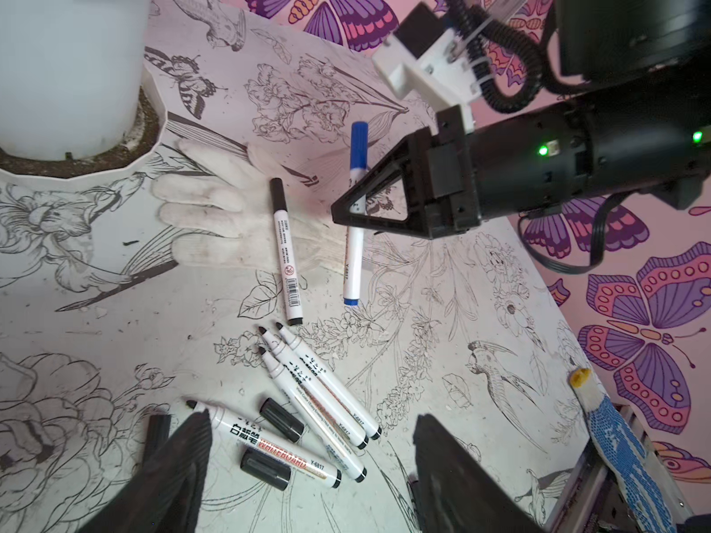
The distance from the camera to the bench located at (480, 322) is 45 cm.
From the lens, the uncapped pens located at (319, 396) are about 25 cm away.
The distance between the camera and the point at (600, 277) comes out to 62 cm.
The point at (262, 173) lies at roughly 30 cm from the camera.
